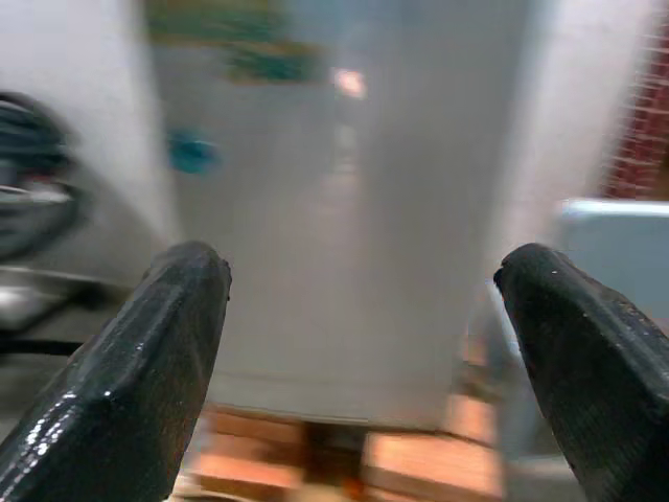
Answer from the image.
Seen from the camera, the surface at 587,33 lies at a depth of 0.808 m.
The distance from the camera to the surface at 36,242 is 0.877 m.
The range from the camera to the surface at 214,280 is 0.088 m.
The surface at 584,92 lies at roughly 0.840 m from the camera.
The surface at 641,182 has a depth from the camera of 0.873 m.
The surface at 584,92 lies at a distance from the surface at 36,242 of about 1.184 m.
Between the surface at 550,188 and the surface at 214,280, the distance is 0.992 m.
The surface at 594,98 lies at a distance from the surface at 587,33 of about 0.125 m.
